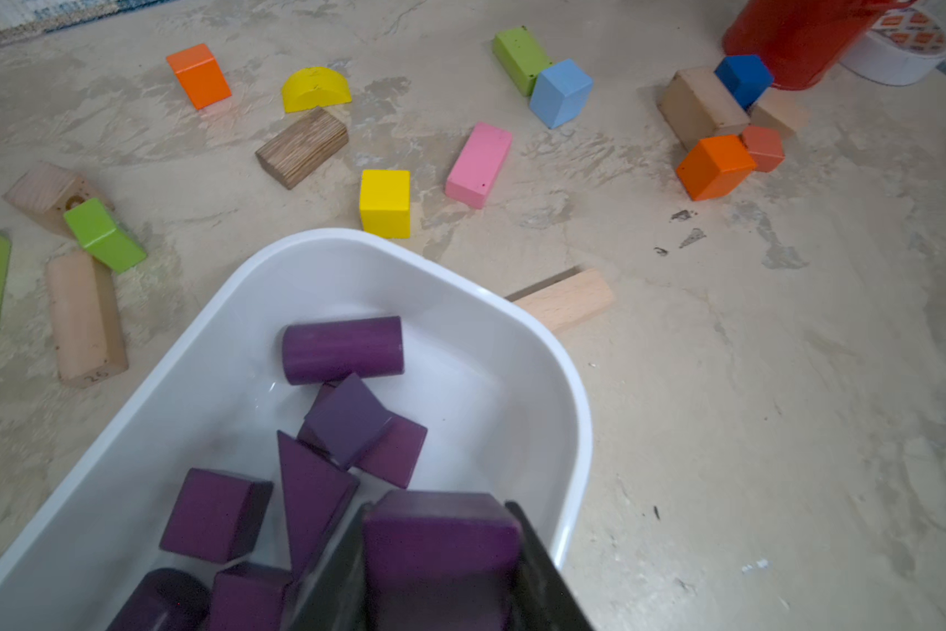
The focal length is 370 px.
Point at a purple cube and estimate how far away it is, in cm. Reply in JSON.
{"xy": [221, 507], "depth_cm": 15.6}
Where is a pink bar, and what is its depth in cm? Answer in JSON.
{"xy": [471, 180], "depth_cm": 25.1}
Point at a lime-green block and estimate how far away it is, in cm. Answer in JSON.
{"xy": [102, 237], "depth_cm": 20.6}
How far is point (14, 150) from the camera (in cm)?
25.9
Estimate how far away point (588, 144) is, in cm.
28.9
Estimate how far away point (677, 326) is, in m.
0.232
